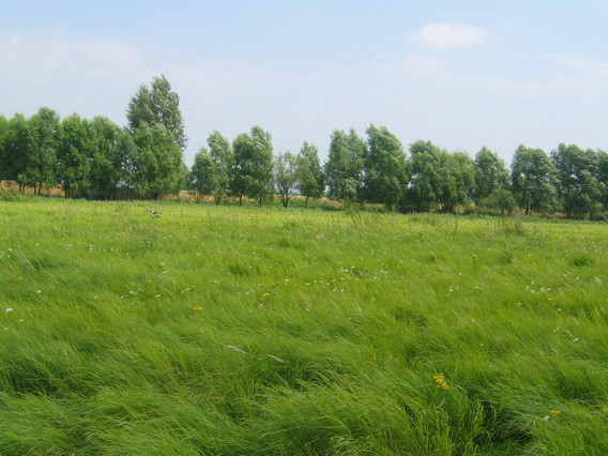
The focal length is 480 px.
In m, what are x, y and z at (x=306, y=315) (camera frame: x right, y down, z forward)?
(0.02, 0.83, 4.53)

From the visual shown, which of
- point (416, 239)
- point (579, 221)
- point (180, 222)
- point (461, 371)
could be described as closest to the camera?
point (461, 371)

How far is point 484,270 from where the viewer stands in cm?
728

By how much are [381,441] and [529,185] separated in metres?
70.0

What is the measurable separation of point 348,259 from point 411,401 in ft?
16.5

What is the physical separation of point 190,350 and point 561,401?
99.6 inches

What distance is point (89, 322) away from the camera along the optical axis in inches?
169

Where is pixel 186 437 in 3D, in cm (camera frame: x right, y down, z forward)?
(-62, 111, 249)

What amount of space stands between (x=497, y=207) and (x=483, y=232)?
165 ft

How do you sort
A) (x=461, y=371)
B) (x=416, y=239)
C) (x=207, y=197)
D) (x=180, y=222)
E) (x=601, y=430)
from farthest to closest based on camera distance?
(x=207, y=197), (x=180, y=222), (x=416, y=239), (x=461, y=371), (x=601, y=430)

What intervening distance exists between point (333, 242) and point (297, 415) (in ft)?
23.9

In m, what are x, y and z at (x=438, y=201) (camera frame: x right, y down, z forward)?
(17.72, -3.41, 64.05)

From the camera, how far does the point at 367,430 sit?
2606mm

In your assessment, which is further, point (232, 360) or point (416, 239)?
point (416, 239)

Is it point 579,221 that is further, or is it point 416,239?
point 579,221

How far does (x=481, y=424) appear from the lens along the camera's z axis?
9.12 ft

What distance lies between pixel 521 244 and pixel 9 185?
64610 mm

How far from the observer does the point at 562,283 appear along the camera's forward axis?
6239 mm

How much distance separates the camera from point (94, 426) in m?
2.66

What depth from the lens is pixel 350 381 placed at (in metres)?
3.18

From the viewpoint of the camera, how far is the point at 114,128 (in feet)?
197

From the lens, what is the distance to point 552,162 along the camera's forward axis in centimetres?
6720

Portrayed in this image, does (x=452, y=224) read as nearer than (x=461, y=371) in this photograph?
No
